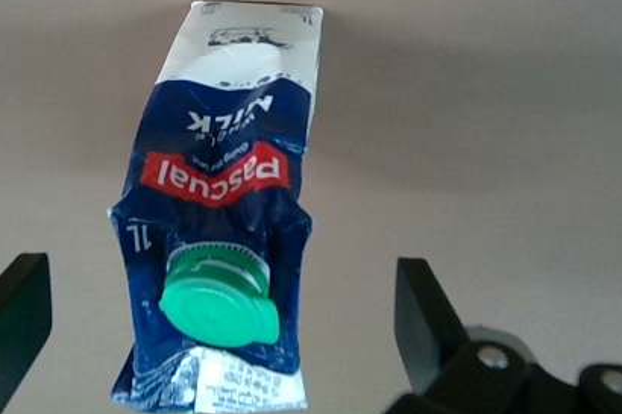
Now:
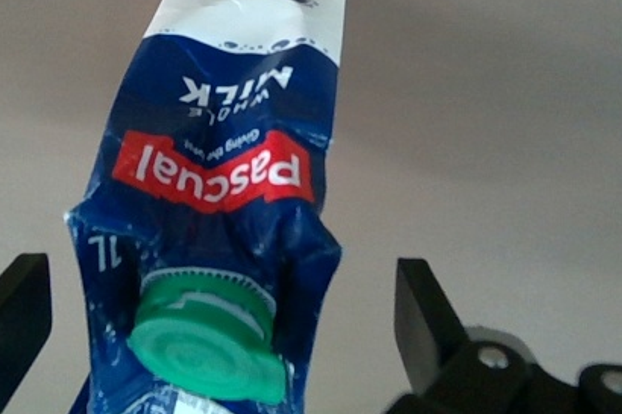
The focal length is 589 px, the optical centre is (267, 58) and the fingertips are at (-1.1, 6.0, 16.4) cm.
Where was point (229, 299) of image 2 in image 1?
[232, 262]
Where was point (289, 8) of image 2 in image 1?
[269, 51]
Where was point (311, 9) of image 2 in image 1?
[288, 51]
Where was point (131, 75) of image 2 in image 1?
[148, 112]
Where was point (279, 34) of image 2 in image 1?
[263, 72]
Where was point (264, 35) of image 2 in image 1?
[251, 74]
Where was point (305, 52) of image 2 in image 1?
[283, 83]
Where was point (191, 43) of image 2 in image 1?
[194, 85]
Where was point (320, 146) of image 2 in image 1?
[297, 152]
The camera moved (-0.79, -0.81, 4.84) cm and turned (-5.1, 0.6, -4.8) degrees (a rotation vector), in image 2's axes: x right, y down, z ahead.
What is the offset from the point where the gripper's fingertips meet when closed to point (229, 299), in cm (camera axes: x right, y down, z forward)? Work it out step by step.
Same point in image 1: (232, 262)
Lens distortion: small
Corrected for the turn = (232, 262) rotated by (5.1, -0.6, 4.8) degrees = (212, 201)
Disparity in y = 201 - 299 = -98 px
Pixels from centre = 201 - 58 = 143 px
Depth = (focal length × move down - pixels from centre × move ahead) / disparity = (589 × (-0.81) - 143 × 4.84) / (-98) = (-477.09 - 692.12) / (-98) = -1169.21 / (-98) = 11.9 cm
Right of the camera = (x - centre x) × depth / focal length = (229 - 267) × 11.9 / 589 = -0.8 cm
Down from the camera = (y - centre y) × depth / focal length = (299 - 58) × 11.9 / 589 = 4.9 cm
From the fingertips = (right, down, depth) - fingertips = (-0.8, 4.9, 11.9) - (-1.1, 6.0, 16.4) = (0.3, -1.1, -4.5) cm
Between the fingers? maybe
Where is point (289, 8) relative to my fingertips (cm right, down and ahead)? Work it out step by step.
Same point in image 1: (269, 51)
Lens distortion: small
Corrected for the turn = (269, 51) rotated by (5.1, -0.6, 4.8) degrees = (266, -2)
Disparity in x = 266 - 289 = -23 px
Pixels from centre = 266 - 267 = -1 px
Depth = (focal length × move right - pixels from centre × move ahead) / disparity = (589 × (-0.79) - (-1) × 4.84) / (-23) = (-465.31 - (-4.84)) / (-23) = -460.47 / (-23) = 20.0 cm
Right of the camera = (x - centre x) × depth / focal length = (289 - 267) × 20.0 / 589 = 0.7 cm
Down from the camera = (y - centre y) × depth / focal length = (8 - 58) × 20.0 / 589 = -1.7 cm
From the fingertips = (right, down, depth) - fingertips = (0.7, -1.7, 20.0) - (-1.1, 6.0, 16.4) = (1.8, -7.7, 3.6) cm
Between the fingers? no
